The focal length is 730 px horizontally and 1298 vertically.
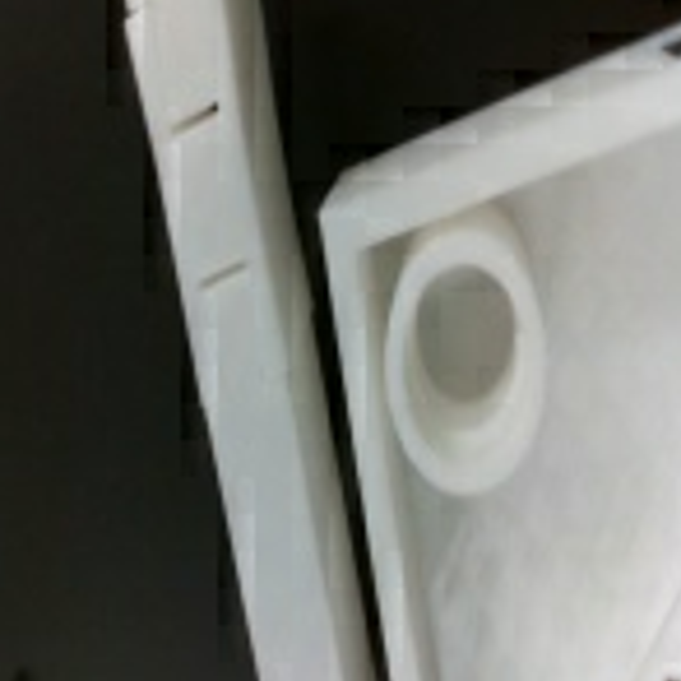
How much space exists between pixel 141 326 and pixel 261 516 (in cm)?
5.3

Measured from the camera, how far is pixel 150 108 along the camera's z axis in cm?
15.8

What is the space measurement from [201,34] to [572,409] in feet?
0.34

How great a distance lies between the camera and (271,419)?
165 millimetres

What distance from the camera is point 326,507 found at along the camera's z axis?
0.579 feet

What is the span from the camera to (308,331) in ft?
0.60

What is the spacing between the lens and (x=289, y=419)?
16.5 cm

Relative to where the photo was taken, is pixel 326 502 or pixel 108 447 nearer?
pixel 326 502

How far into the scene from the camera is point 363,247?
16.0 cm

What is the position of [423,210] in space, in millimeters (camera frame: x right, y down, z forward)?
(18, -15, 155)

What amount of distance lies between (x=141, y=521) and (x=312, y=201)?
74 mm

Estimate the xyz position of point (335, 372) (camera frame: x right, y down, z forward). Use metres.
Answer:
(-0.001, 0.005, 0.192)

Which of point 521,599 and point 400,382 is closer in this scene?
point 400,382

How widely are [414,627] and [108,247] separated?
0.10m

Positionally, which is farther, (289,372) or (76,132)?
(76,132)

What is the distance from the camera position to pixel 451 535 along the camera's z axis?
194mm

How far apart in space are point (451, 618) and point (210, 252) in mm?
87

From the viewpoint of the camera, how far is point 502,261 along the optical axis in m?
0.16

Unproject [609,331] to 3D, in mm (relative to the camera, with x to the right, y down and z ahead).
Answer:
(64, -1, 179)

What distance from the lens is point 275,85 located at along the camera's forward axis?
181mm

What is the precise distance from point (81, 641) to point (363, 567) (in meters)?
0.09
